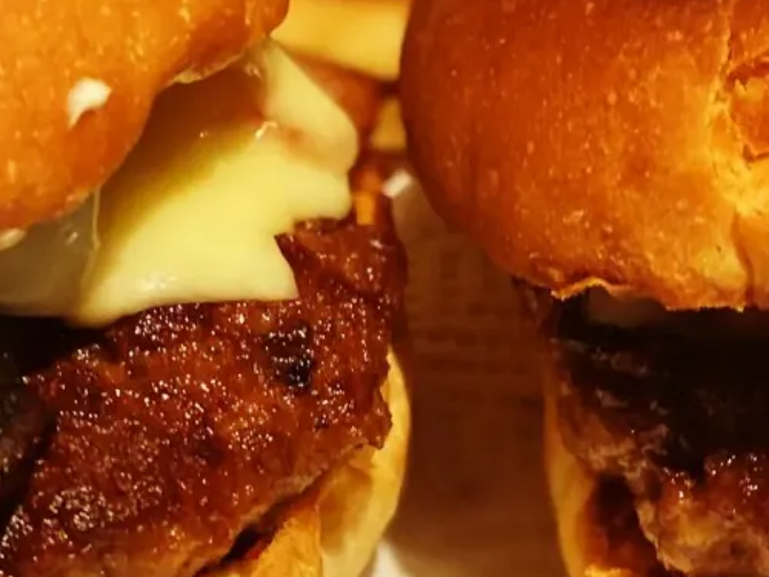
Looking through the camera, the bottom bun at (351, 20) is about 34.2 cm away.
